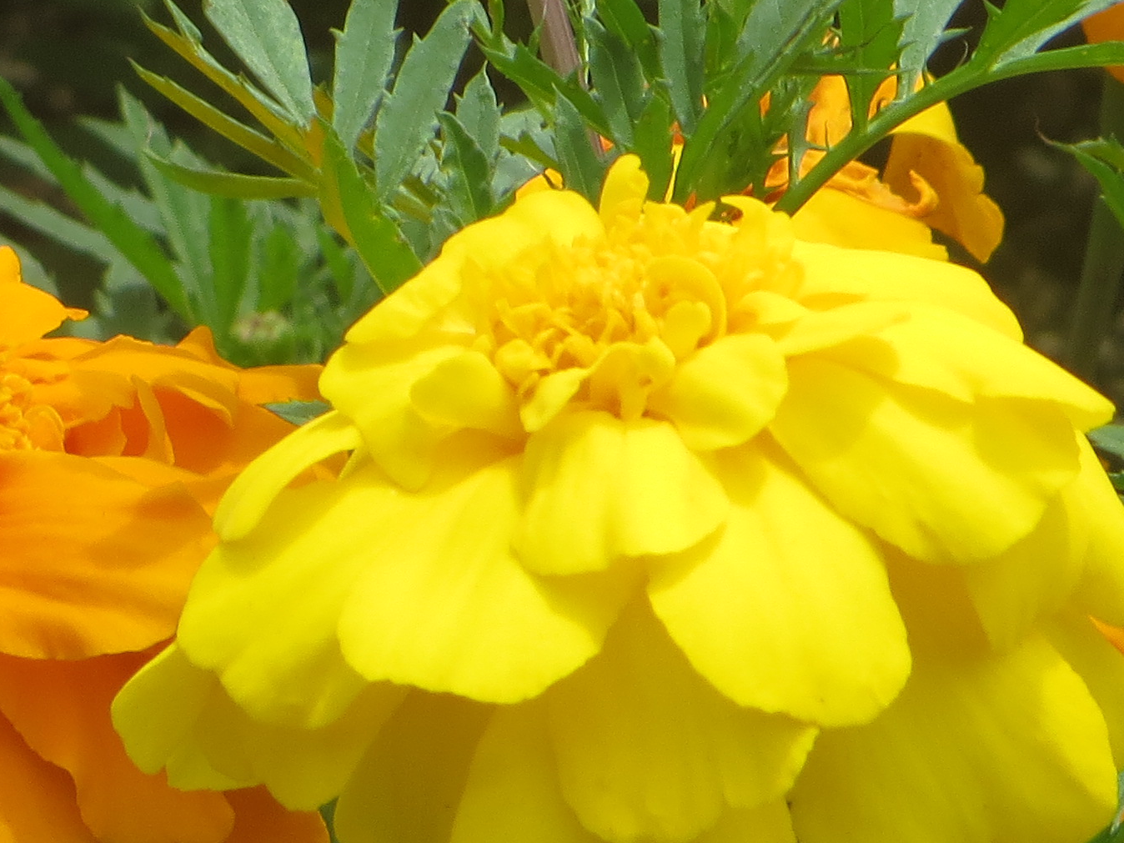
Longest visible extent of the yellow flower center seen at (629, 304) (centimetres)? Just the number.
1.7
What's the distance from my viewpoint to the yellow marigold flower seen at (669, 598) (centimetres)? Just the number.
24.0
What's the depth of the pointed leaflet seen at (248, 4) in this frame (centimetres)? Just the number.
28.7
